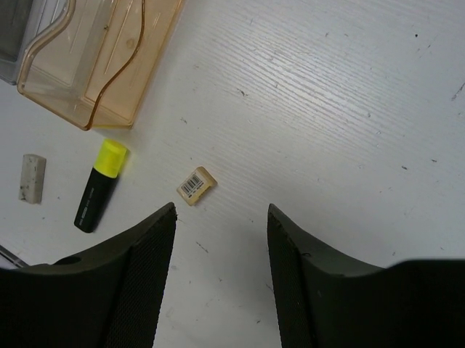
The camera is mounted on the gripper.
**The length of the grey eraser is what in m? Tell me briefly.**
Somewhere around 0.054m.

